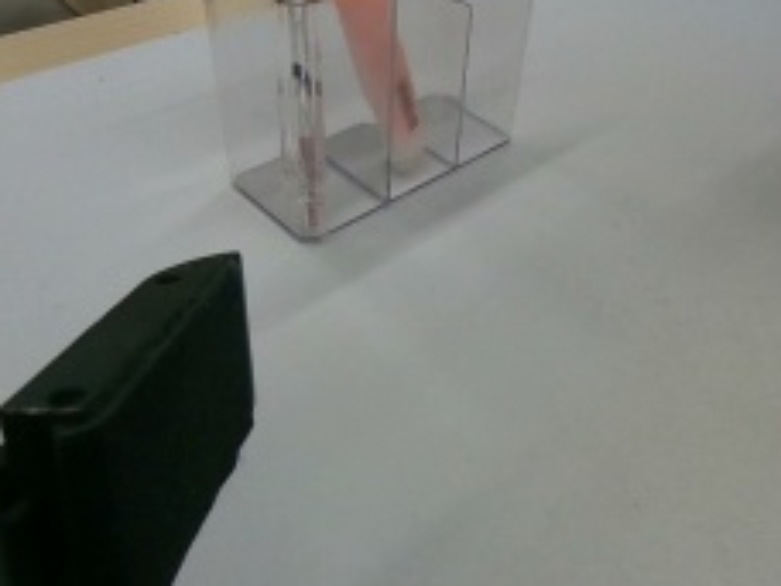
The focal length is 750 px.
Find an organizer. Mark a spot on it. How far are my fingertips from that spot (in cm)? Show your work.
Where the fingertips would meet: pixel (538, 289), depth: about 11.4 cm
Organizer: pixel (419, 29), depth: about 27.9 cm
Ahead = object depth - fingertip depth = 27.9 - 11.4 = 16.5 cm
Right of the fingertips: about -3.1 cm
Down from the fingertips: about -8.7 cm
Straight-line distance = sqrt(ahead^2 + right^2 + down^2) = sqrt(16.5^2 + (-3.1)^2 + (-8.7)^2) = 18.9 cm
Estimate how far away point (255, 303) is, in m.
0.27
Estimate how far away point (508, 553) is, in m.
0.21
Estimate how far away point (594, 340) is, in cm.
27.5
